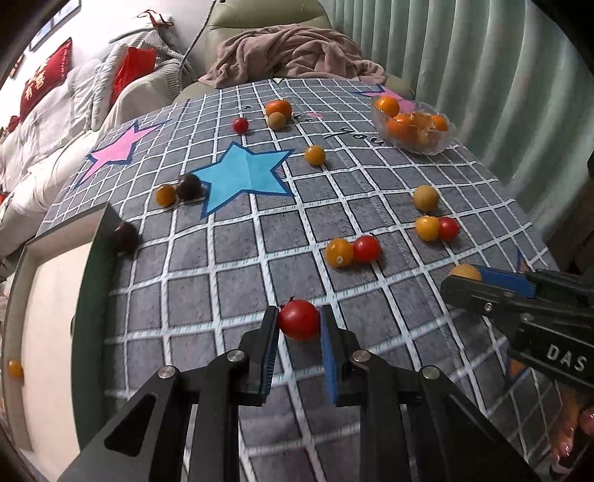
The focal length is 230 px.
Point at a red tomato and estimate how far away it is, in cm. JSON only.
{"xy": [300, 317], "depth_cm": 11.0}
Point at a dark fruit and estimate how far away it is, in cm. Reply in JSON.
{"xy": [188, 188], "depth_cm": 19.6}
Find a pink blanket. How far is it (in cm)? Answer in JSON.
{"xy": [318, 60], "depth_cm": 64.4}
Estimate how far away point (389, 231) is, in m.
0.179
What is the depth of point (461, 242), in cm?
17.5
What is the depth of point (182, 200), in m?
0.205
